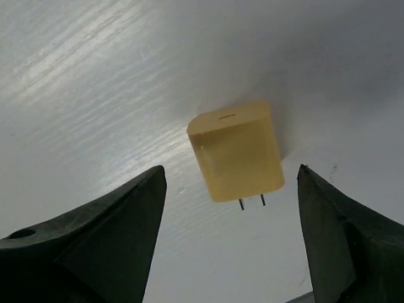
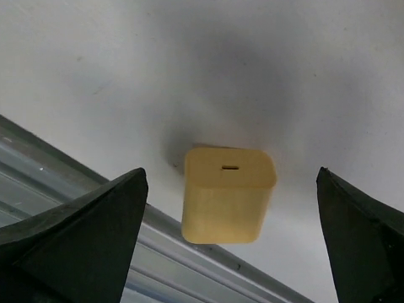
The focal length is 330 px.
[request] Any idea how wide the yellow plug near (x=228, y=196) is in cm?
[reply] 3.9cm
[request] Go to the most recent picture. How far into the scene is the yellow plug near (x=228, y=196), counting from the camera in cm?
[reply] 14.9cm
